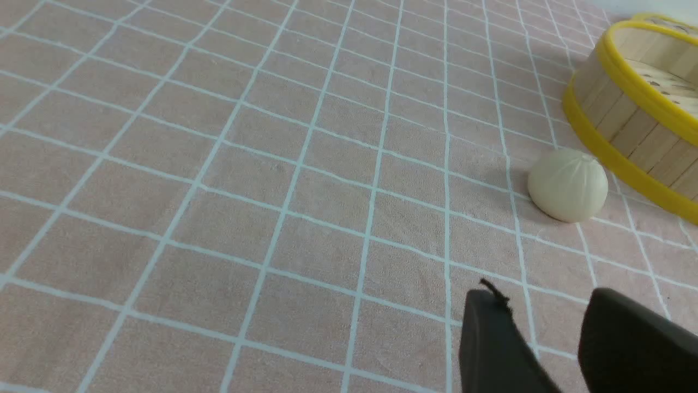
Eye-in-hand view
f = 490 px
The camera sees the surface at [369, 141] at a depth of 14.2 inches.
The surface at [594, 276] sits 12.9 inches from the camera.
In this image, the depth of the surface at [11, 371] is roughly 7.3 inches.
